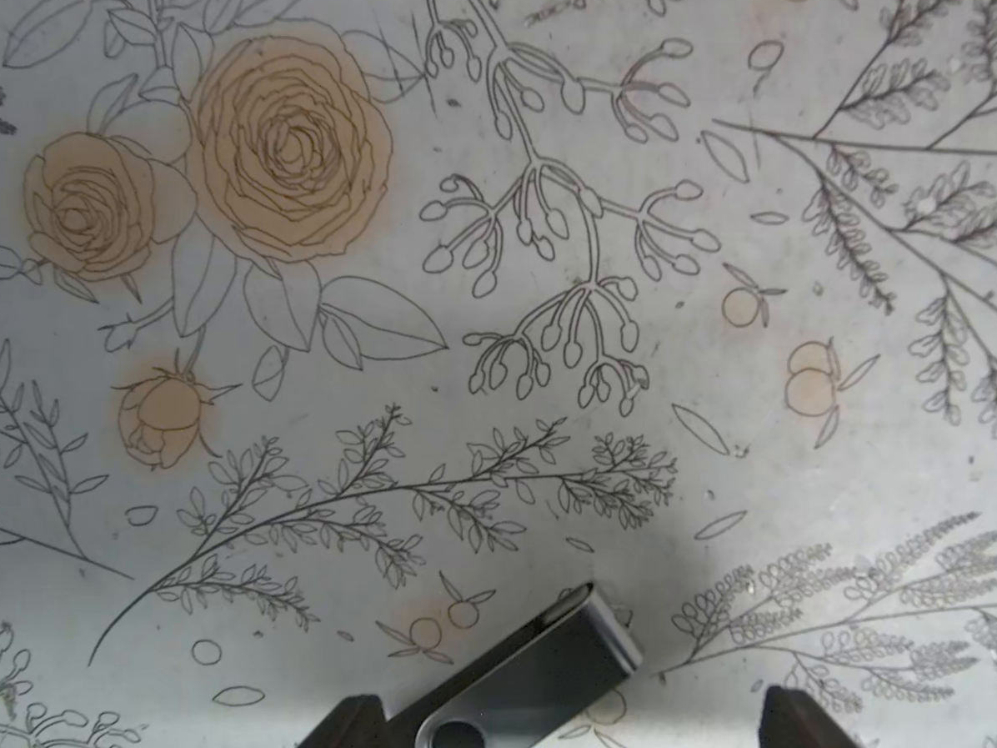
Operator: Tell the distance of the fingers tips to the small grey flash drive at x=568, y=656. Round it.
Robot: The gap is 1 centimeter.
